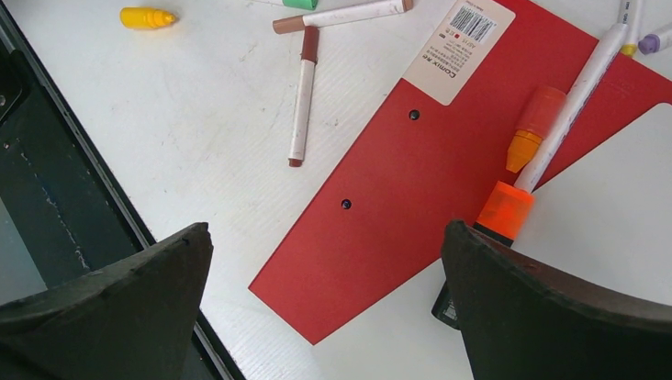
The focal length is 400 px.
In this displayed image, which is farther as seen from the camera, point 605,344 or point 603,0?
point 603,0

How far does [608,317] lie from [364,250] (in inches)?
9.80

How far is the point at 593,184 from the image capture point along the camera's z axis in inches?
10.37

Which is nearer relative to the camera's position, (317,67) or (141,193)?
(317,67)

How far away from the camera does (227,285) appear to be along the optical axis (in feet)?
1.20

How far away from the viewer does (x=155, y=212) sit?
39.6 cm

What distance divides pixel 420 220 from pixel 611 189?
0.410 feet

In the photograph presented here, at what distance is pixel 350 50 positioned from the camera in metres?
0.34

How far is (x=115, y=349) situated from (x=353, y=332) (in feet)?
0.82

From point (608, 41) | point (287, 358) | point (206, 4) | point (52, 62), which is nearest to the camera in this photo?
point (608, 41)

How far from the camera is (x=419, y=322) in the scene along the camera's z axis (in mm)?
295

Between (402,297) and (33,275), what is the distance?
0.43 metres

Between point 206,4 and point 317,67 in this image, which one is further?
point 206,4

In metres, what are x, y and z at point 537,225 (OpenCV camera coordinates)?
(0.138, 0.024, 0.273)

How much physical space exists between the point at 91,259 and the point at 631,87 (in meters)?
0.51

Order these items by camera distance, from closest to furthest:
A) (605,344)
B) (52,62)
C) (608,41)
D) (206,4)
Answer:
(605,344) → (608,41) → (206,4) → (52,62)

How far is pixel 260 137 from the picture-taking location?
36.0cm

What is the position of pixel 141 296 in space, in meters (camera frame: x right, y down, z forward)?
(-0.047, 0.026, 0.095)

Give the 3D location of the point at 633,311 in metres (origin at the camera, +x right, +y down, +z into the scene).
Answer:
(0.051, 0.021, 0.068)

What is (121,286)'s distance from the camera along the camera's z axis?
0.283 ft

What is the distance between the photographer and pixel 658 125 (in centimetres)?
25.3

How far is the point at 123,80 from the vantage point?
0.42m
